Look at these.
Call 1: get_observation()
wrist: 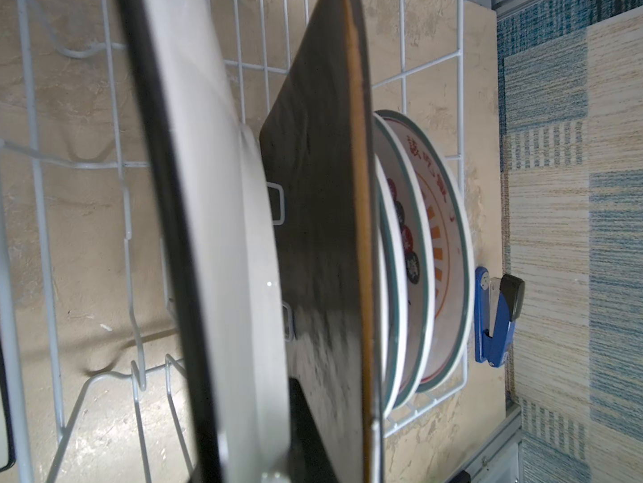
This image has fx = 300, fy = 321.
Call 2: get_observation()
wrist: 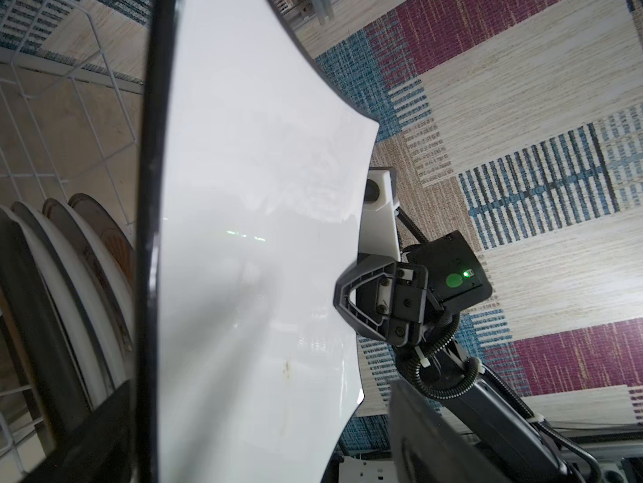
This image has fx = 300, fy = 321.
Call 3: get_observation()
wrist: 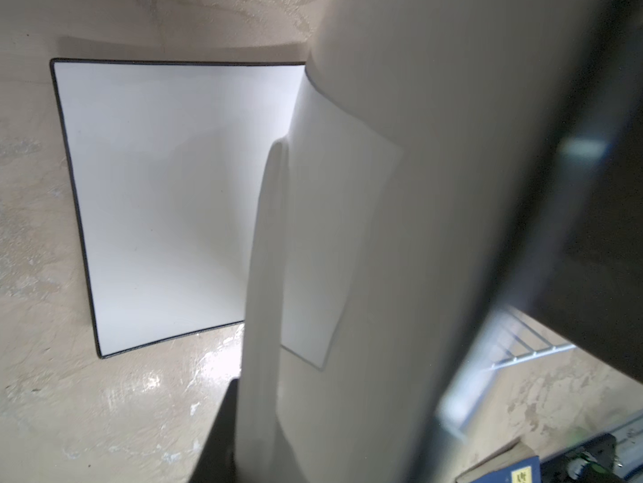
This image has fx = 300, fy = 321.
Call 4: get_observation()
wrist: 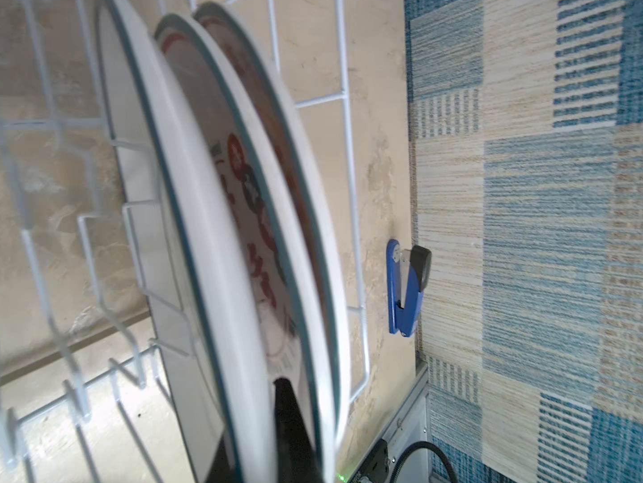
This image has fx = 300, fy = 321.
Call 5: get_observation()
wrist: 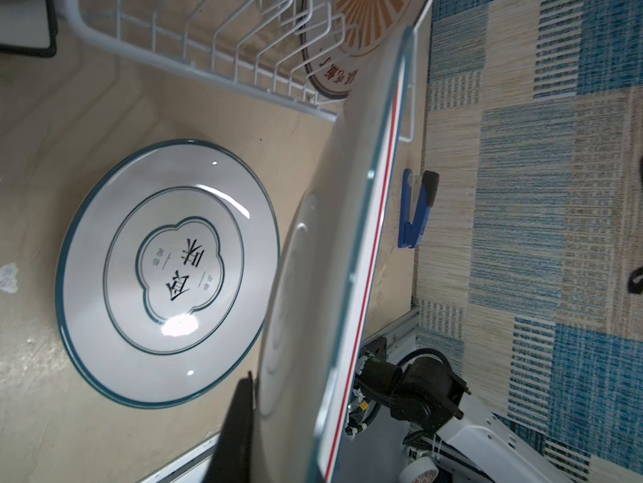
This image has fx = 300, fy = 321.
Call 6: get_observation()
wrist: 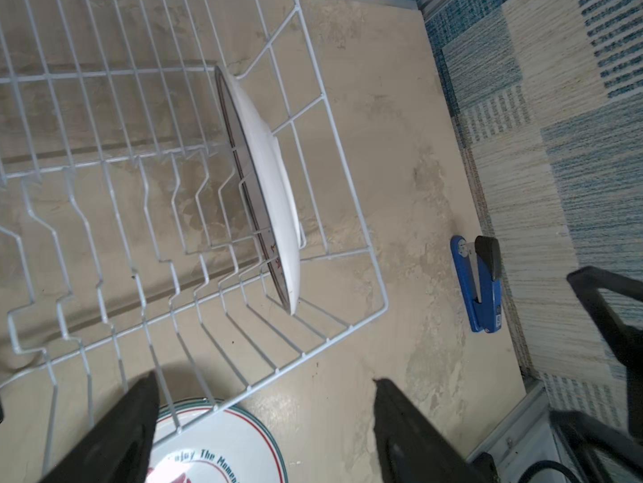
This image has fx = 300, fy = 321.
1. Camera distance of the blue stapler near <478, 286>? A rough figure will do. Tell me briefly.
It's 56 cm away.
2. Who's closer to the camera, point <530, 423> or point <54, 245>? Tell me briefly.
point <54, 245>
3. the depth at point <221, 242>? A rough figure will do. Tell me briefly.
Its depth is about 33 cm.
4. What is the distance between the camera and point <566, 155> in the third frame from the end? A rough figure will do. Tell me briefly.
Roughly 51 cm.
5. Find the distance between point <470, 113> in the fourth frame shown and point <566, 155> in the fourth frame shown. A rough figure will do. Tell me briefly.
I'd say 14 cm.
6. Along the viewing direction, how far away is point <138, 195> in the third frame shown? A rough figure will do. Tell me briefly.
It's roughly 23 cm from the lens.
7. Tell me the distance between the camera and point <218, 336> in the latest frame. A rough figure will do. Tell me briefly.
I'd say 32 cm.
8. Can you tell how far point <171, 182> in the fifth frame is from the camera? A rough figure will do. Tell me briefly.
The depth is 22 cm.
